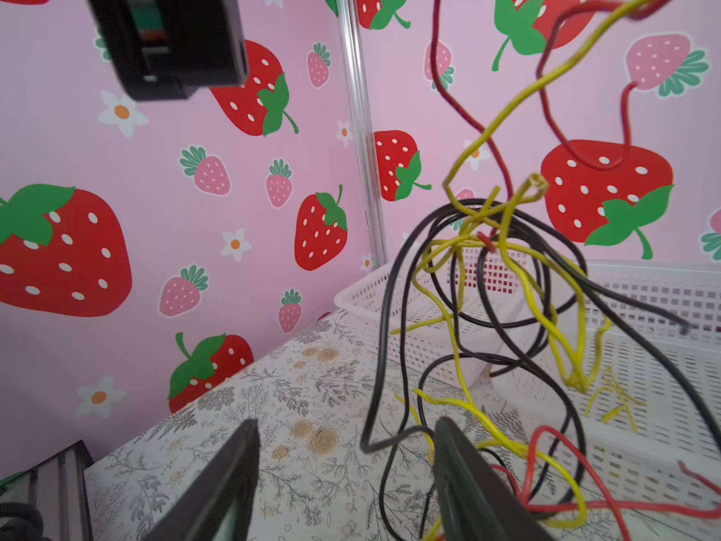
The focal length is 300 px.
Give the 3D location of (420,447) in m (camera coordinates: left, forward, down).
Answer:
(-0.069, 0.362, 0.193)

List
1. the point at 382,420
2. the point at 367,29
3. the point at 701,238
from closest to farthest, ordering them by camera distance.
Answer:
the point at 382,420 < the point at 701,238 < the point at 367,29

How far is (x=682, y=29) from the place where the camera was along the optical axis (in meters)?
0.423

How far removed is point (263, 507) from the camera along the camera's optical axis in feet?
1.066

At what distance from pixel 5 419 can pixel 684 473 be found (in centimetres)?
71.9

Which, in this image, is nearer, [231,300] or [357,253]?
[231,300]

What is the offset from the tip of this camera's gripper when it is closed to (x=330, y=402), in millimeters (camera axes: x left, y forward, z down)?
(40, 357, 134)

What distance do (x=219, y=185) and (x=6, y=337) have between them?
0.355m

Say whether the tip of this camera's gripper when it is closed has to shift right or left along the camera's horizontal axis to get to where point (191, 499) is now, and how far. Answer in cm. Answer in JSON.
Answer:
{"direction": "left", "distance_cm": 3.0}

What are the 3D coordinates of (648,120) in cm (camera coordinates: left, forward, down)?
(-43.2, 47.1, -21.2)

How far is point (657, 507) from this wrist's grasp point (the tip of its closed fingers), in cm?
31.0

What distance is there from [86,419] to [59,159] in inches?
14.29

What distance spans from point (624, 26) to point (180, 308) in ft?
2.688

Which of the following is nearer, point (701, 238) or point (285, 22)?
point (701, 238)

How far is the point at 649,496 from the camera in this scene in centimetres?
25.1

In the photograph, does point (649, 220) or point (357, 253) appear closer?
point (649, 220)

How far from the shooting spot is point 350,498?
32.0cm

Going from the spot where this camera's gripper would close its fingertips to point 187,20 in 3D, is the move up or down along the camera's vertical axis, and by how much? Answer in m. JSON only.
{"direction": "up", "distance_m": 0.097}

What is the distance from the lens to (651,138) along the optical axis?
475 millimetres

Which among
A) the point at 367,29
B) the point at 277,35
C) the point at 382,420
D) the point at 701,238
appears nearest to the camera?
the point at 382,420

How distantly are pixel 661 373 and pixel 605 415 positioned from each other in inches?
4.67

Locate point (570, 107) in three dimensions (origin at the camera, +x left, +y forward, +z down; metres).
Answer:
(-0.355, 0.526, -0.260)

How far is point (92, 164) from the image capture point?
1.380 feet

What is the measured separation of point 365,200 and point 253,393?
0.546 m

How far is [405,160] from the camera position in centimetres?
76.5

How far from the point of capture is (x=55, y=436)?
0.428 meters

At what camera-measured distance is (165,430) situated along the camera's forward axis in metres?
0.449
